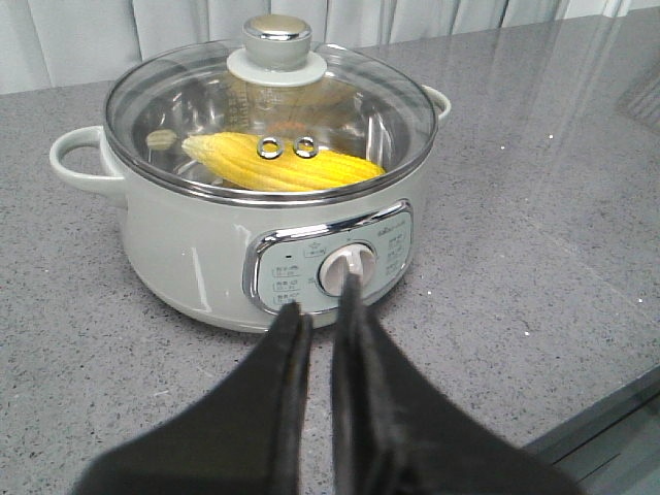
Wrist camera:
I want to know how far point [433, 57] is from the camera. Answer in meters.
Looks like 0.841 m.

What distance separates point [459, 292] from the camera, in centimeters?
It's 42.9 cm away.

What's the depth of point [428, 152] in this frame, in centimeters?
Depth: 34.8 cm.

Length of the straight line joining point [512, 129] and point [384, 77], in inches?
Roughly 11.8 in.

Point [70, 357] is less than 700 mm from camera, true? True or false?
True.

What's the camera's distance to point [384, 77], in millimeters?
Roughly 430 mm from the viewpoint.

